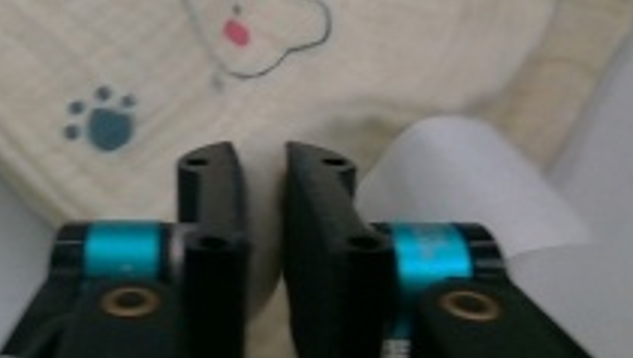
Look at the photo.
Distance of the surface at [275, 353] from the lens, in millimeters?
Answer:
105 mm
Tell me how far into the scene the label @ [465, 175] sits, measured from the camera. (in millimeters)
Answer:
136 mm
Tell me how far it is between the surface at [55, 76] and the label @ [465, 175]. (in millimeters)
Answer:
93 mm
